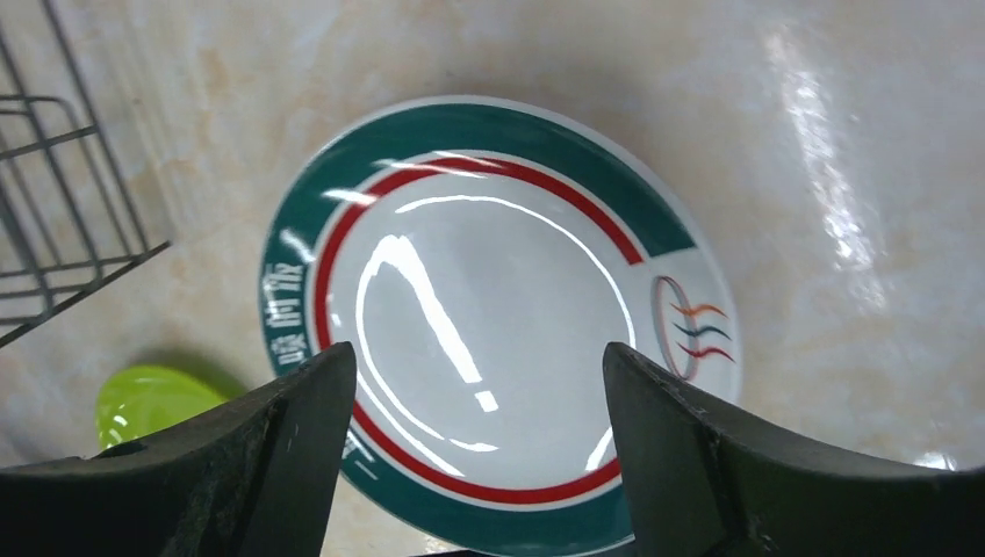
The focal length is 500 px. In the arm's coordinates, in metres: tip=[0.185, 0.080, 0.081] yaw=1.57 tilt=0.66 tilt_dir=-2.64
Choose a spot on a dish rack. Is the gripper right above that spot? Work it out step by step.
Dish rack: at (73, 231)
Where the gripper would land: (531, 293)
Gap right in the picture ≈ -0.283 m
Gap up in the picture ≈ 0.002 m
Picture right, in the arm's axes = (cos(yaw), sin(yaw)) = (cos(1.57), sin(1.57)) = (0.001, 1.000)
Picture up, in the arm's axes = (-sin(yaw), cos(yaw)) = (-1.000, 0.001)
Move = gap right * picture right + gap up * picture up = -0.283 * (0.001, 1.000) + 0.002 * (-1.000, 0.001) = (-0.002, -0.283) m
New position = tip + move = (0.185, 0.080) + (-0.002, -0.283) = (0.183, -0.203) m
Distance to move = sqrt((-0.002)^2 + (-0.283)^2) = 0.283 m
Lined up (within 0.02 m)? 0.283 >= 0.02, so no
